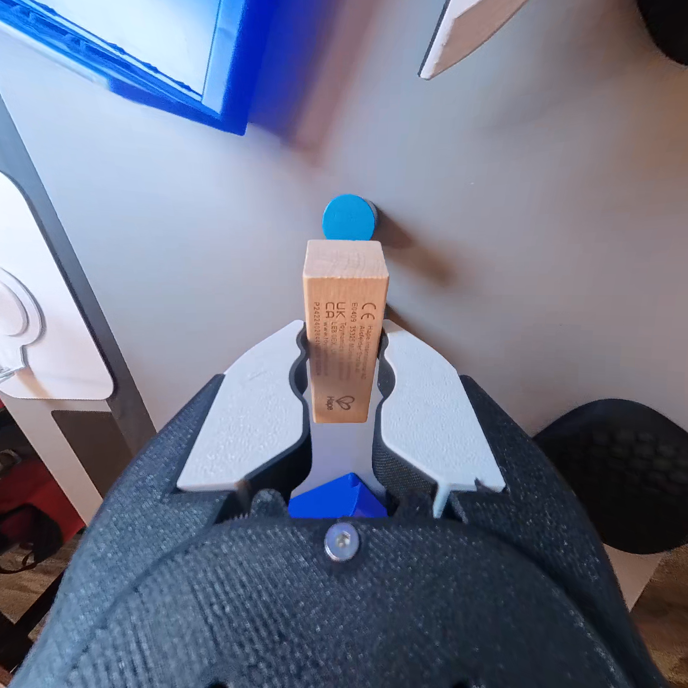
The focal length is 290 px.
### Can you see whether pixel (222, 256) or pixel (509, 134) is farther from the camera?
Pixel (222, 256) sits farther back.

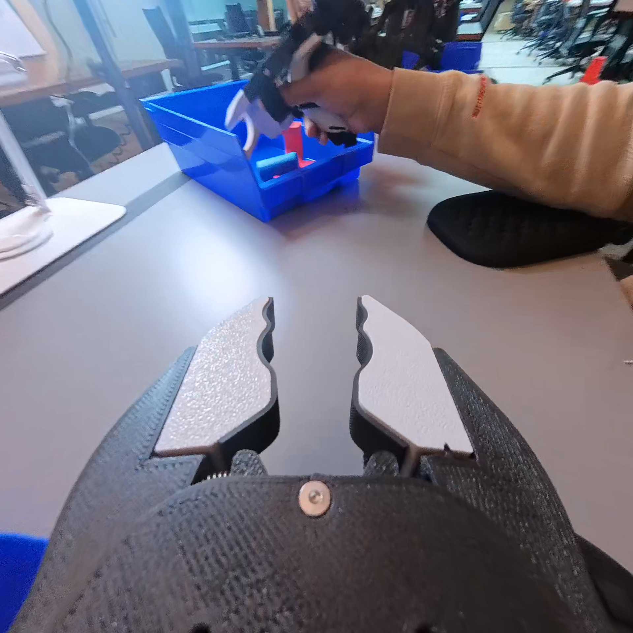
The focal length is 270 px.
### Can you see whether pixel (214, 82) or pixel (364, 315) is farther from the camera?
Pixel (214, 82) sits farther back.

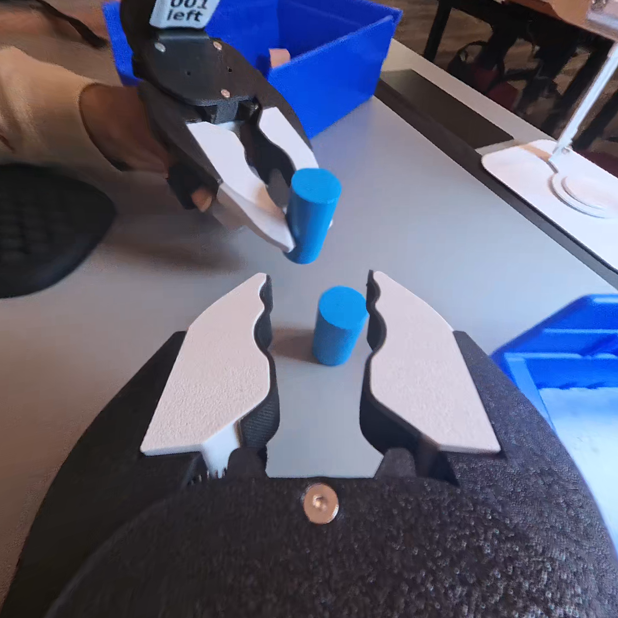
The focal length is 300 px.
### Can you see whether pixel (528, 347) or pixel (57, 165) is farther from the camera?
Pixel (57, 165) sits farther back.

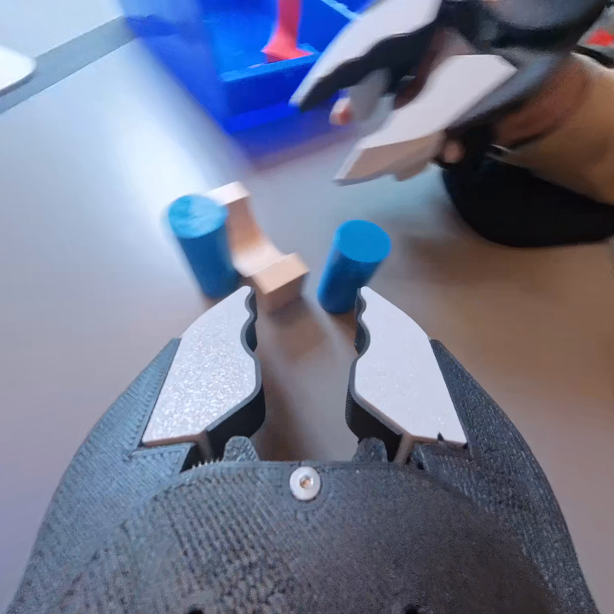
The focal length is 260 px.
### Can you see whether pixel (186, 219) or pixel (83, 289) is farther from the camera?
Pixel (83, 289) sits farther back.

